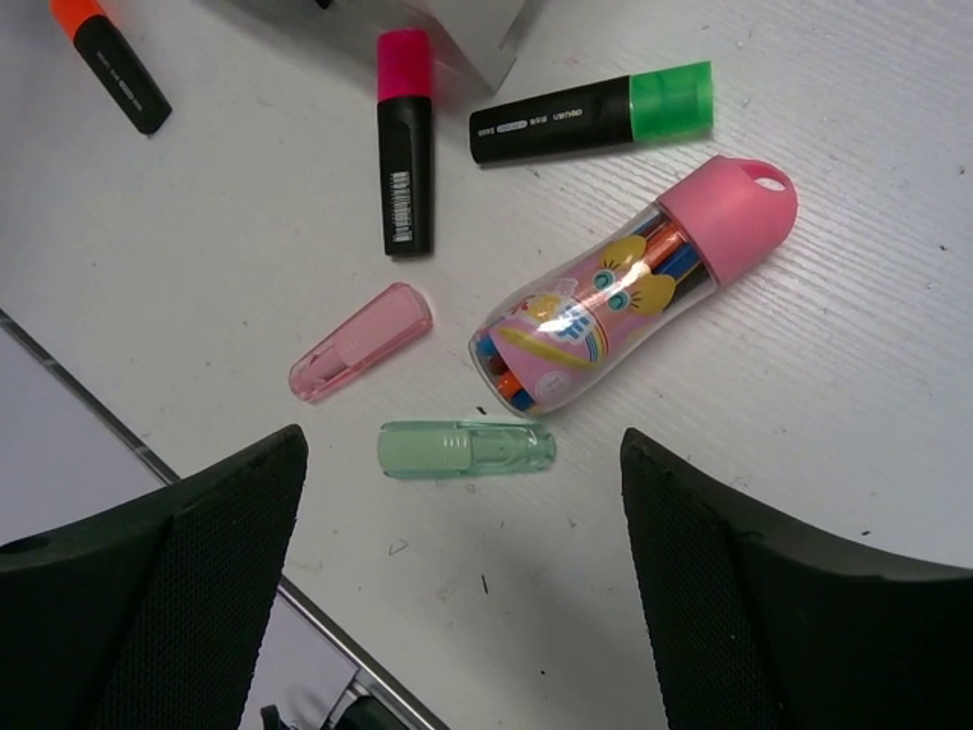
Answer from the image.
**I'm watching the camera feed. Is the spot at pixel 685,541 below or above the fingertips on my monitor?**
below

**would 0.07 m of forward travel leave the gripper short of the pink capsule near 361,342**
yes

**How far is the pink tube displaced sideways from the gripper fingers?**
right 0.058 m

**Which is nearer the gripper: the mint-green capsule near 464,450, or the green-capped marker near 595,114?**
the mint-green capsule

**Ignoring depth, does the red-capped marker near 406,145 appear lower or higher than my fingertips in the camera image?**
higher

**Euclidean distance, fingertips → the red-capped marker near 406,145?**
0.182 m

